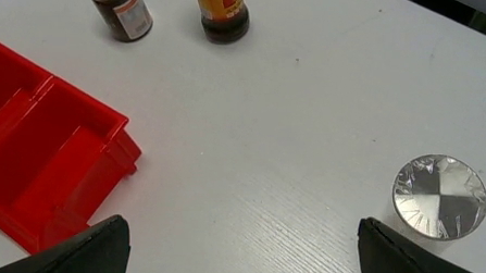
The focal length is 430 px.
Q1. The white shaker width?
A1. 0.068 m

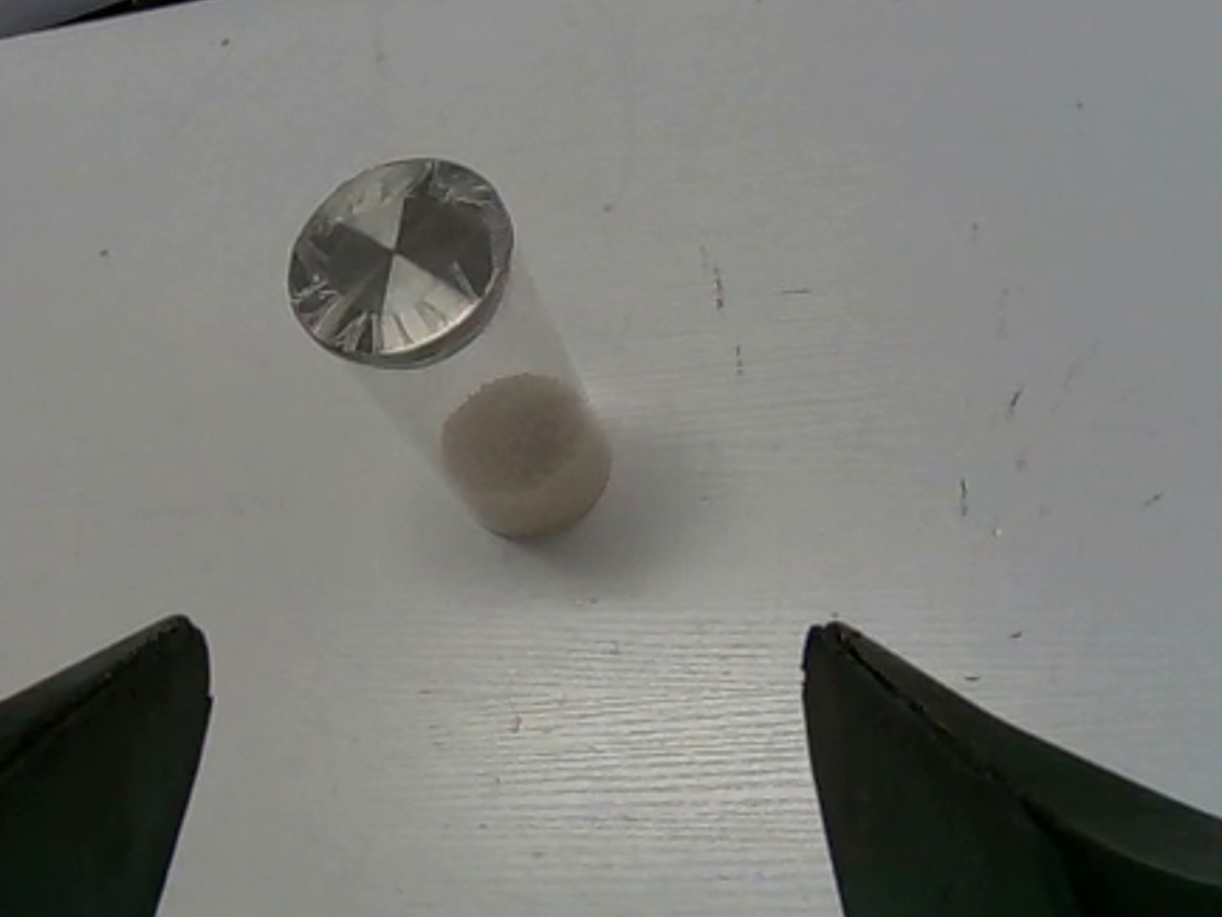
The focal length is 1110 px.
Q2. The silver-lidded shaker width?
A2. 0.058 m

